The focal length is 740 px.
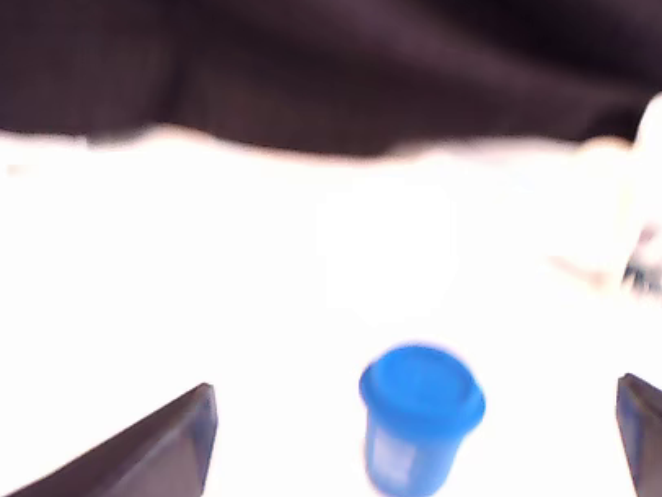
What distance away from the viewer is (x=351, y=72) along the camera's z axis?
37.5cm

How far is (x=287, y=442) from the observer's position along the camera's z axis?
237 mm

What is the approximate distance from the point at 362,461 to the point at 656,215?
0.149 meters

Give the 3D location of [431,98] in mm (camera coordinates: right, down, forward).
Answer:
(54, -81, 391)

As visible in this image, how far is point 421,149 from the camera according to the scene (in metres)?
0.414

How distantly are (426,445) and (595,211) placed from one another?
227 mm

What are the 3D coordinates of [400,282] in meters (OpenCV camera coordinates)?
(0.030, 0.015, 0.314)

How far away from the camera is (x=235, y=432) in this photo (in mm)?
240

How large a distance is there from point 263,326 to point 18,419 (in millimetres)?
87

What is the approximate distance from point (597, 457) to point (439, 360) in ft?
0.239

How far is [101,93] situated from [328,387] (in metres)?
0.203

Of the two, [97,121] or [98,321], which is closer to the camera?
[98,321]

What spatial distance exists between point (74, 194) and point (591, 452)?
246mm

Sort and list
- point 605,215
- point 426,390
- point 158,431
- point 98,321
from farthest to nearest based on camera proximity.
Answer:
point 605,215 > point 98,321 > point 426,390 > point 158,431

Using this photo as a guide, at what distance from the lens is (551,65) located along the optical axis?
386 mm

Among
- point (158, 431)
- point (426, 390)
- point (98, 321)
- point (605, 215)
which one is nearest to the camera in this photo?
point (158, 431)

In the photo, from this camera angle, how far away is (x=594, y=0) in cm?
36.8

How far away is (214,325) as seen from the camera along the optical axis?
0.925 ft

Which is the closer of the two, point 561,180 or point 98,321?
point 98,321

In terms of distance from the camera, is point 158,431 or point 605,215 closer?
point 158,431

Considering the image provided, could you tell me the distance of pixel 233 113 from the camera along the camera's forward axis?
38.5 cm

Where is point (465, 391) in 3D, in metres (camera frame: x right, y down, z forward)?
(0.037, 0.040, 0.202)

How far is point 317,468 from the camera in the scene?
0.229 meters
